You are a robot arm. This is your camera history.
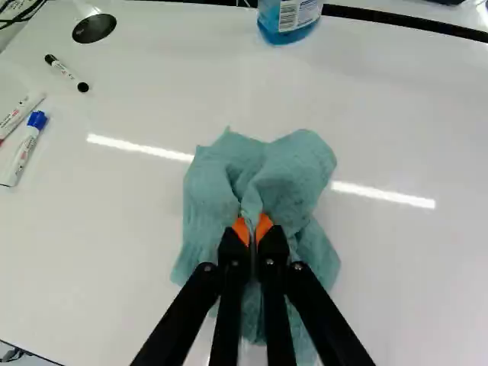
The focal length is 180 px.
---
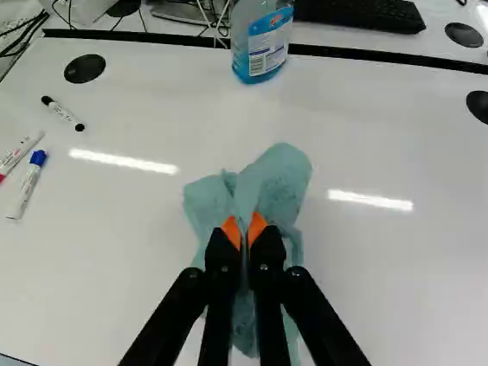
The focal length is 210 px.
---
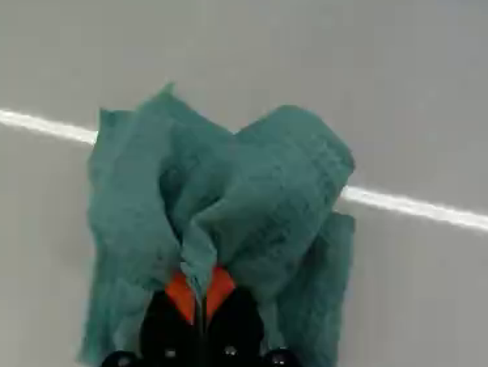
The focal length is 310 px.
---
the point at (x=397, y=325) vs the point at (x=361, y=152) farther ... the point at (x=361, y=152)
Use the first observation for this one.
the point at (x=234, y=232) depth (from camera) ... 12.6 cm
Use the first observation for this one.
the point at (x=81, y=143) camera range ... 26.4 cm
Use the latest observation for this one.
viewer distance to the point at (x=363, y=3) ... 31.4 cm
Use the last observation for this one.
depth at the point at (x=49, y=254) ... 20.2 cm
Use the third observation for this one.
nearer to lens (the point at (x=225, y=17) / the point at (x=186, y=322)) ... the point at (x=186, y=322)
